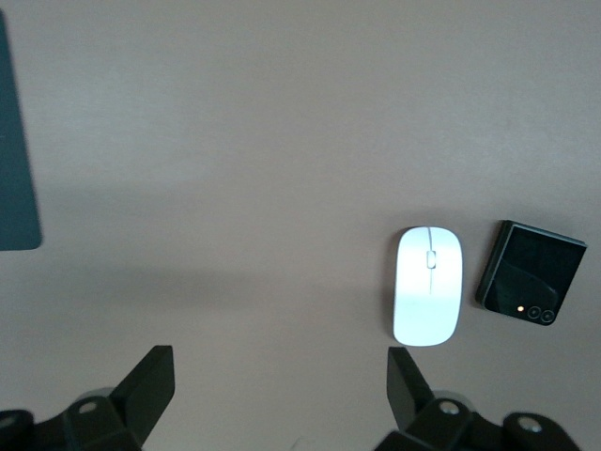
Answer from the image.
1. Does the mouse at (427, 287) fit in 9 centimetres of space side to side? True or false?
True.
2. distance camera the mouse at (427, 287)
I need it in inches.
12.4
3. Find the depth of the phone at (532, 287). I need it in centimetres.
32.7
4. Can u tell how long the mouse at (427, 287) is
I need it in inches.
4.3
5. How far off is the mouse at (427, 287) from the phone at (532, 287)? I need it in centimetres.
10.1
